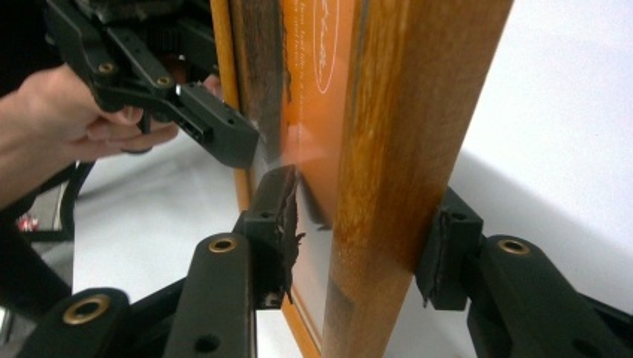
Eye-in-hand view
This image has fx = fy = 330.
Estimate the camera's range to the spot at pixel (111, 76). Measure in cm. About 13.6 cm.
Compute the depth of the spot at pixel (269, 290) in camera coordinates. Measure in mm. Close to 74 mm.
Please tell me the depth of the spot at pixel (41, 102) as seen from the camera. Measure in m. The spot at pixel (41, 102) sits about 0.195 m away.
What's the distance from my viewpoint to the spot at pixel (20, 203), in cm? Somewhere near 29.8 cm.
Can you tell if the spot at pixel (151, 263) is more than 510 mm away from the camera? no
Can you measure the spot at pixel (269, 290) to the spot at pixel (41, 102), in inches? roughly 8.2 in
